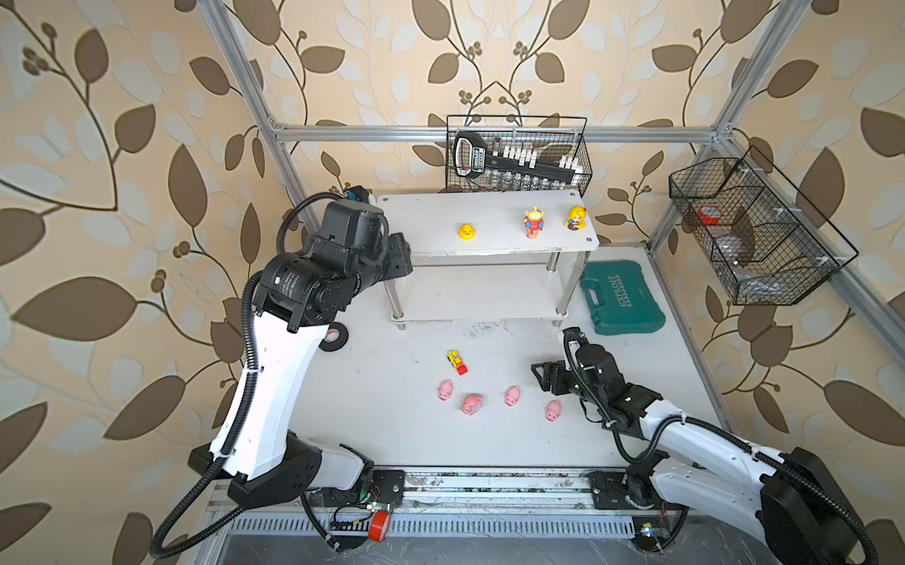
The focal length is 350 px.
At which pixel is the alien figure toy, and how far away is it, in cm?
(534, 223), 71.7 cm
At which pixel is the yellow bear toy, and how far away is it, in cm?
(574, 220), 76.0 cm
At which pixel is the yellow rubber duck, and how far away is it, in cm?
(466, 232), 73.9 cm
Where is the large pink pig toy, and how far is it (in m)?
(470, 404), 0.824 m
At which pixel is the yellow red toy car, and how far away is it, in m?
(455, 357), 0.930 m
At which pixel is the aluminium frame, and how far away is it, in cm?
(412, 503), 73.4 cm
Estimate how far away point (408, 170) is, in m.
1.03
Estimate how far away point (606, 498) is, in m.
0.73
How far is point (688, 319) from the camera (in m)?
1.07
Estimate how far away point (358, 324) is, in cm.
100.9
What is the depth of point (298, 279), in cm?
36.1
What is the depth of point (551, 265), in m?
1.05
